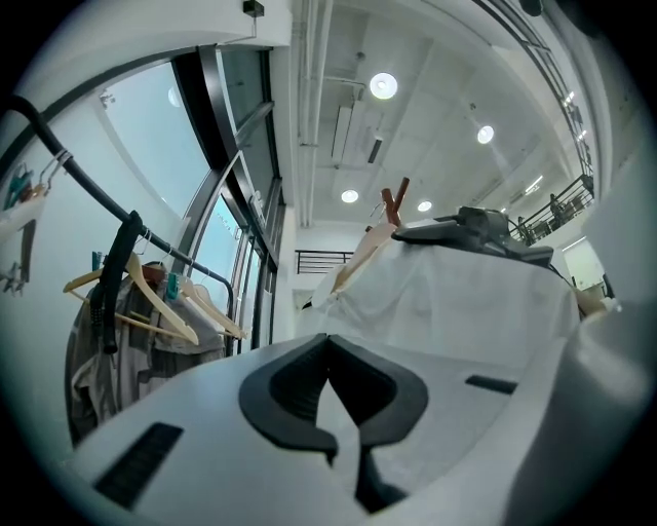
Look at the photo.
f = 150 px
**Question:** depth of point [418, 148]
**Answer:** 319 cm

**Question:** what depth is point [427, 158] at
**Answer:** 342 cm

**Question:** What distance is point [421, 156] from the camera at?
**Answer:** 339 cm

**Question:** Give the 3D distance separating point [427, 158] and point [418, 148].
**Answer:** 49 cm

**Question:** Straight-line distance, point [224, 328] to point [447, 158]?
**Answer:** 569 cm

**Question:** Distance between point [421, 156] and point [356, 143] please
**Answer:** 189 cm

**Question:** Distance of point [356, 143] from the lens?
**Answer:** 312 cm

